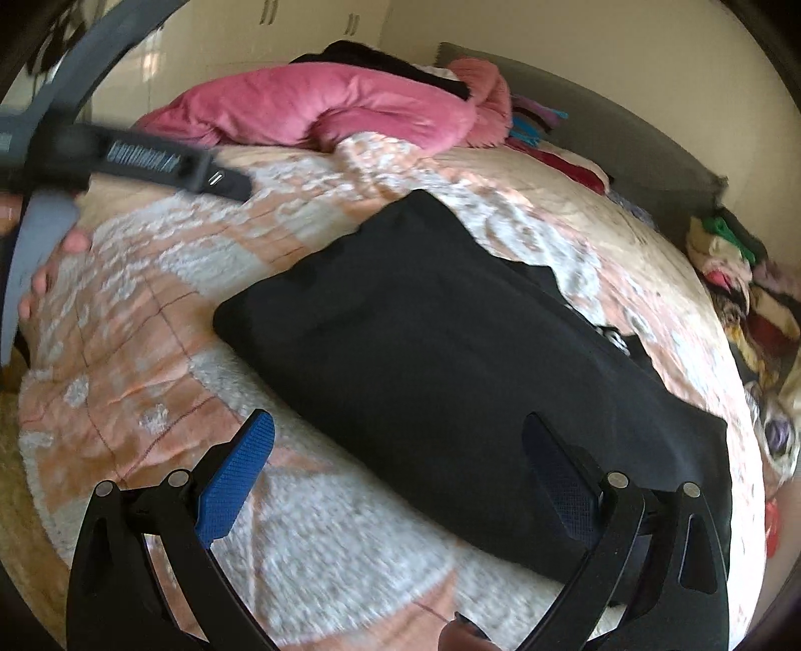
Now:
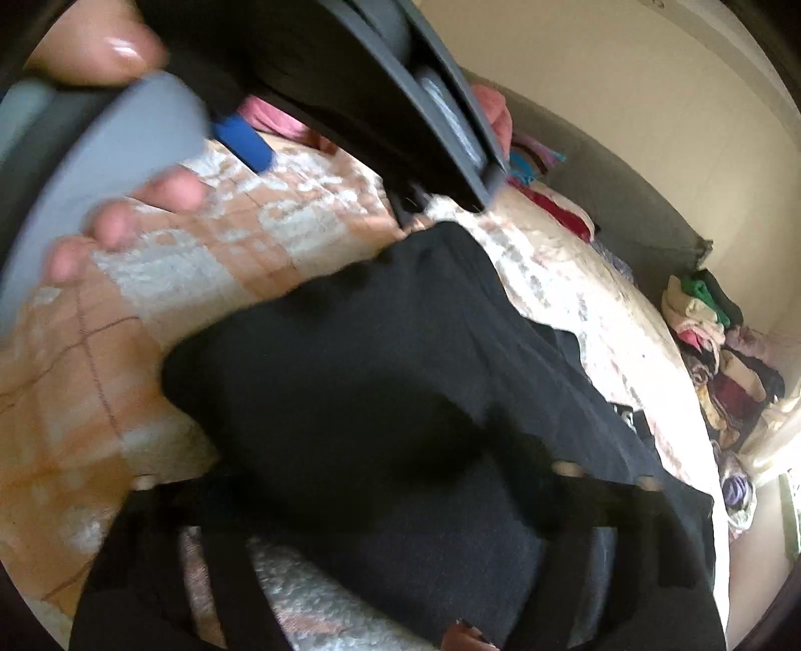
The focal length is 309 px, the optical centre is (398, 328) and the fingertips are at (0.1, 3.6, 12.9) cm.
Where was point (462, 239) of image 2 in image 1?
[428, 202]
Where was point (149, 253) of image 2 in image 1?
[196, 254]
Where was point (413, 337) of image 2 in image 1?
[396, 286]
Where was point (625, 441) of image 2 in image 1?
[608, 357]
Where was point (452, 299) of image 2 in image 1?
[428, 253]
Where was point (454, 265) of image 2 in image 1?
[425, 225]
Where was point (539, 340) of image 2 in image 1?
[515, 277]
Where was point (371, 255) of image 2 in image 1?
[355, 229]
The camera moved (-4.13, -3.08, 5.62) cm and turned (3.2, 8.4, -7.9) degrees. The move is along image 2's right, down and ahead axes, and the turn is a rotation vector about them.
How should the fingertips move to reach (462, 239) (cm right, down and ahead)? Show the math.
Same point in image 1: (428, 202)
Lens distortion: small
With the camera's turn undone = (428, 202) rotated by (-3.2, -8.4, 7.9) degrees = (398, 225)
Shift in x = 398 - 462 = -64 px
Pixels from centre = 398 - 398 = 0 px
Depth = (focal length * move right - pixels from centre * move ahead) / shift = (309 * (-4.13) - 0 * 5.62) / (-64) = (-1276.17 - 0) / (-64) = -1276.17 / (-64) = 19.9 cm
Right of the camera ≈ 4.4 cm
Down from the camera ≈ -6.1 cm
From the fingertips = (right, down, depth) - fingertips = (4.4, -6.1, 19.9) - (0.1, 3.6, 12.9) = (4.3, -9.7, 7.0) cm
Would closing now pinch that exact spot? no
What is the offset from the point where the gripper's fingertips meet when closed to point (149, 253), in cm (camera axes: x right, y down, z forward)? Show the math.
Same point in image 1: (196, 254)
Lens distortion: too large to triangulate
Depth by eye ≈ 12.9 cm
Right of the camera ≈ -14.2 cm
Down from the camera ≈ -4.3 cm
From the fingertips = (right, down, depth) - fingertips = (-14.2, -4.3, 12.9) - (0.1, 3.6, 12.9) = (-14.3, -7.9, 0.0) cm
Would closing now pinch that exact spot? no
